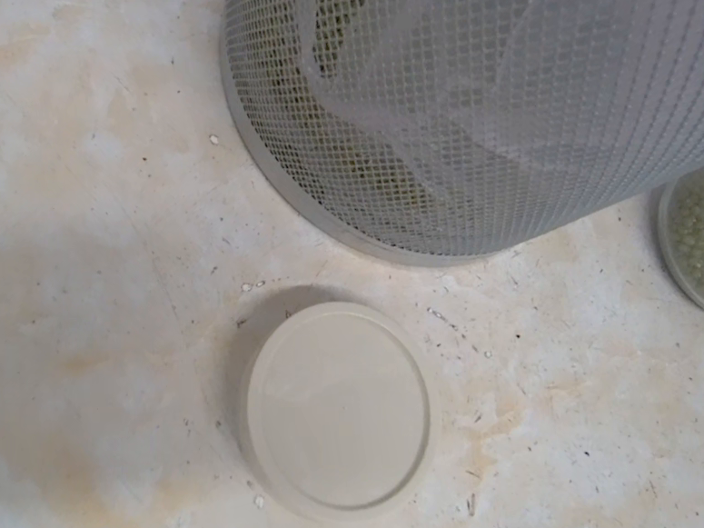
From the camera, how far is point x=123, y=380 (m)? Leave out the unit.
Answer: 0.223
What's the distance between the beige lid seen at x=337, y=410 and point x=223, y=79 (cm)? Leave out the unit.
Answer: 14.5
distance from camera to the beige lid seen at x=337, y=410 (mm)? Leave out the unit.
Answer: 243
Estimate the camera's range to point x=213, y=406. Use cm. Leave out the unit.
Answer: 23.4
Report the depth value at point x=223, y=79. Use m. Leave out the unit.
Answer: 0.272
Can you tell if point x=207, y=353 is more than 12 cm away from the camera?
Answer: Yes
